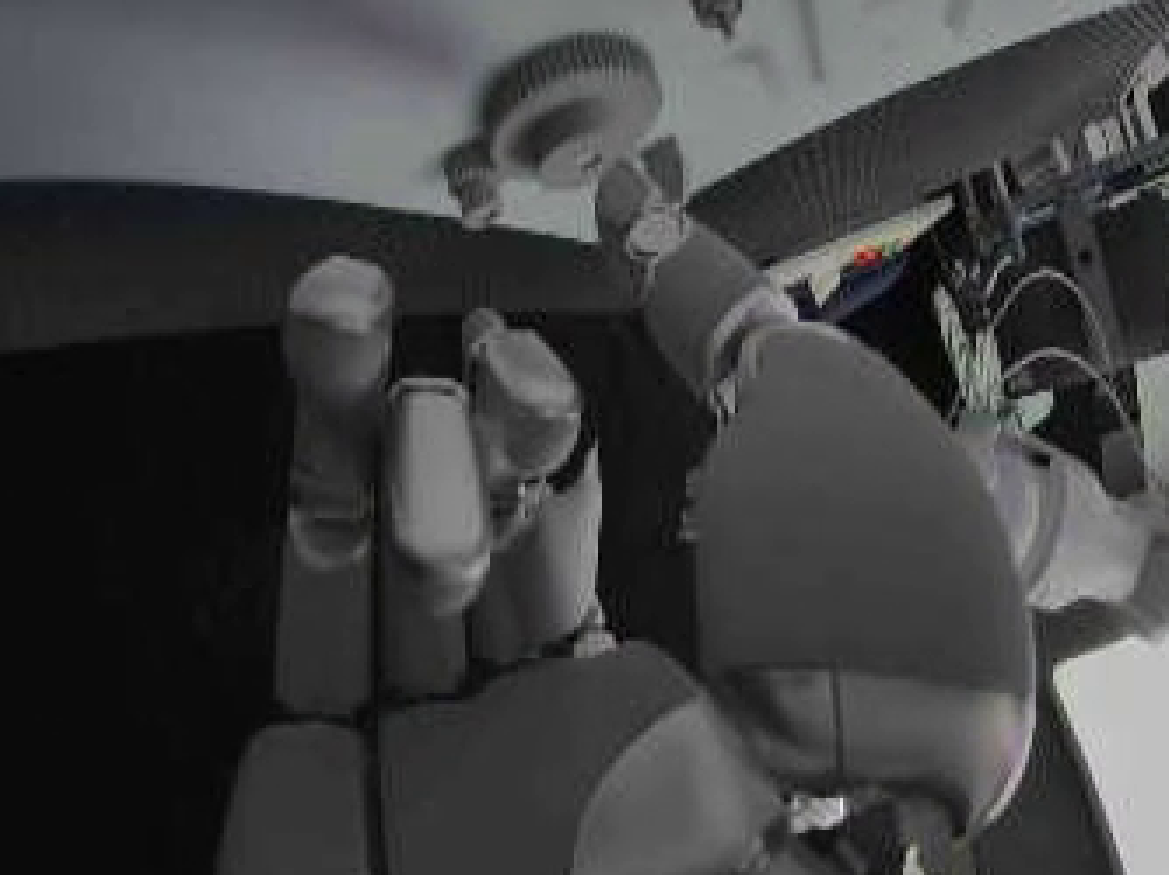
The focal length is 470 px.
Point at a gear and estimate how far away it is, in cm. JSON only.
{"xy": [572, 103], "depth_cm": 12.9}
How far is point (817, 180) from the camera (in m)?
0.342
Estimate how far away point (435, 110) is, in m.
0.128
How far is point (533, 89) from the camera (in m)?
0.121
